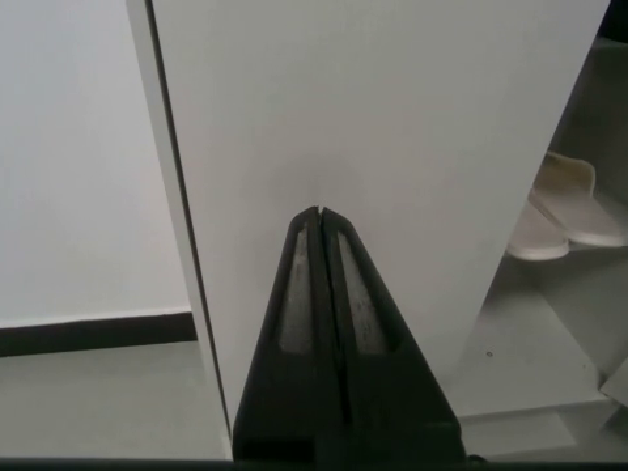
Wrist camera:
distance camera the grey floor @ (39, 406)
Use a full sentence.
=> The camera is separated from the grey floor @ (39, 406) by 61.3 cm.
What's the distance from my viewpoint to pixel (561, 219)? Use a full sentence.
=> The estimated depth of pixel (561, 219) from the camera is 44.1 cm.
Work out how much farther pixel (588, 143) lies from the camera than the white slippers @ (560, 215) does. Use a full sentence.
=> The difference in camera distance, pixel (588, 143) minus the white slippers @ (560, 215), is 10.5 cm.
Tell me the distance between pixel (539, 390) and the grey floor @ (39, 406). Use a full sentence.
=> The direct distance between pixel (539, 390) and the grey floor @ (39, 406) works out to 69.3 cm.
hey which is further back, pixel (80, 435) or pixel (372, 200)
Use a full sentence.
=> Seen from the camera, of pixel (80, 435) and pixel (372, 200) the further one is pixel (80, 435).
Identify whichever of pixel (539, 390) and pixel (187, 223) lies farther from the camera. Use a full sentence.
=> Of pixel (539, 390) and pixel (187, 223), the one sitting further away is pixel (539, 390).
